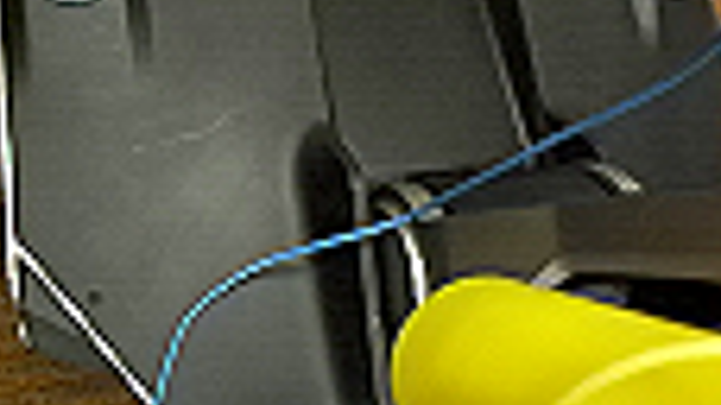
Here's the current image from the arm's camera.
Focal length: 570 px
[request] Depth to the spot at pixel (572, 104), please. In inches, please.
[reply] 20.2in
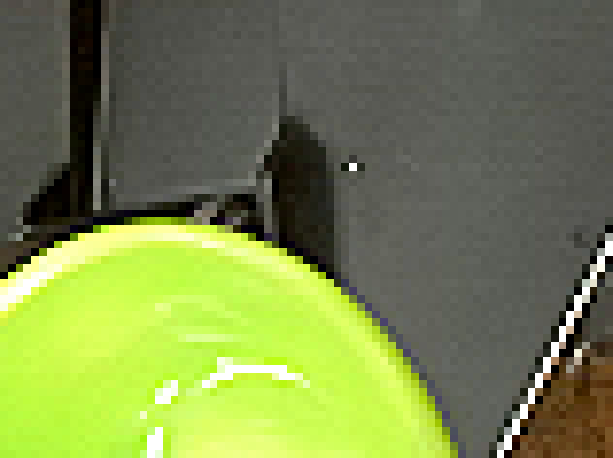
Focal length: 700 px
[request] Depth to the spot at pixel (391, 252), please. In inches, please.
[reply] 17.0in
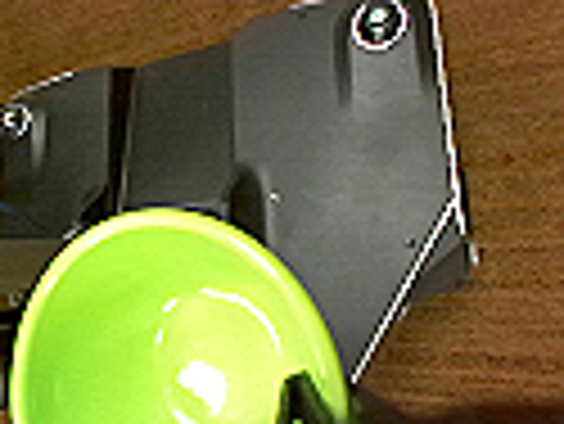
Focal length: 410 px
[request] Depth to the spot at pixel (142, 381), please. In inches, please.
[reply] 6.3in
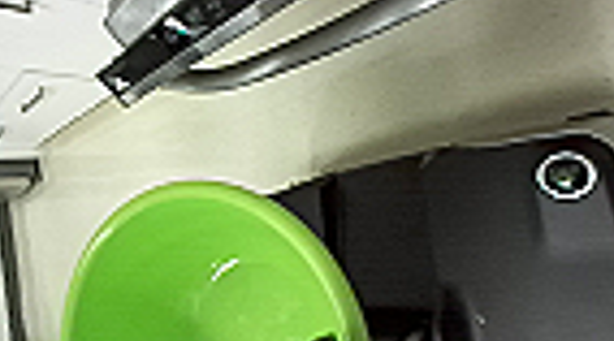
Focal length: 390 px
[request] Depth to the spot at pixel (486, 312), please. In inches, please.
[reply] 20.2in
